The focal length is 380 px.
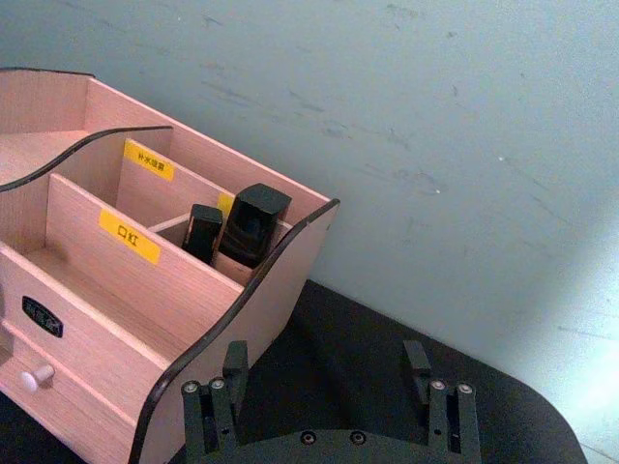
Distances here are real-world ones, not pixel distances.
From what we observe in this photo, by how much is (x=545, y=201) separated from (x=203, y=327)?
324 mm

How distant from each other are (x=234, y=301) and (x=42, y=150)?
0.242m

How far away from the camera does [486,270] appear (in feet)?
1.286

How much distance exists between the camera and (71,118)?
0.364 metres

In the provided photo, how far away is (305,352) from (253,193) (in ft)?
0.559

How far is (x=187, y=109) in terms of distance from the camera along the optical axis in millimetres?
424

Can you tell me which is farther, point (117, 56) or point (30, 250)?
point (117, 56)

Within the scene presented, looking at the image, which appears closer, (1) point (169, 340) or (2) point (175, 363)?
(2) point (175, 363)

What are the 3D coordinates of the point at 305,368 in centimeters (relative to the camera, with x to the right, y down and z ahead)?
(-0.2, 11.6, 32.1)

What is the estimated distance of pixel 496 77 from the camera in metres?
0.329

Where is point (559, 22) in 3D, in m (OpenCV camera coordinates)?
(0.203, -0.169, 0.303)

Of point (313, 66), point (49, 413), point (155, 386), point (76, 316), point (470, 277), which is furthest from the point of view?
point (470, 277)

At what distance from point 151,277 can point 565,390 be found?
444 mm

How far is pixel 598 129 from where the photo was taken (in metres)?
0.322

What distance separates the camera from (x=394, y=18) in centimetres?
33.5

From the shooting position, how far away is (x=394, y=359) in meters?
0.374

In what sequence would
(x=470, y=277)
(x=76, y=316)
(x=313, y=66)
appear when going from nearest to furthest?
(x=76, y=316), (x=313, y=66), (x=470, y=277)

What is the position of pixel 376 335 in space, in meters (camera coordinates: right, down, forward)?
(0.072, 0.108, 0.395)

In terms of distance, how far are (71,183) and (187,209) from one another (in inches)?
3.05

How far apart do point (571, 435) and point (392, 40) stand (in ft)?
1.341

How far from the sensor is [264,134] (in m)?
0.408

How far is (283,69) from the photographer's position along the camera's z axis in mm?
378

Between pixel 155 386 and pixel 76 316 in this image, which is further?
pixel 76 316
